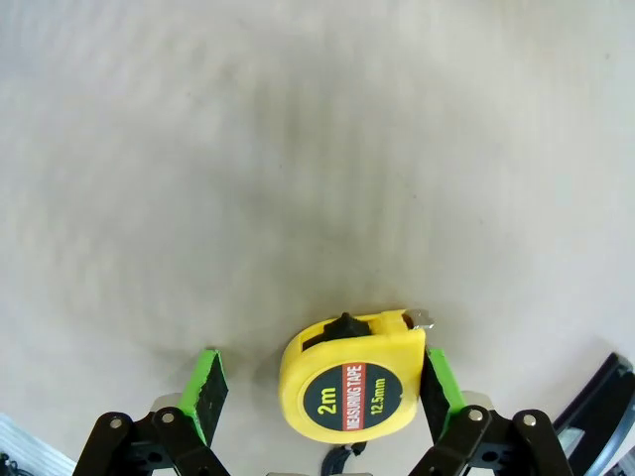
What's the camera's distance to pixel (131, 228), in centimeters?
About 12.4 cm.

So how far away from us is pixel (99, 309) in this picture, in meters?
About 0.136 m.

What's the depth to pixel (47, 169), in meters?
About 0.112 m.

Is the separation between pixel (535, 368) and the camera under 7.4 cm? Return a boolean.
False

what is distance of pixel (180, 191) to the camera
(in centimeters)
About 12.0 cm.

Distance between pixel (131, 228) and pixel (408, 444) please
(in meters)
About 0.178 m.

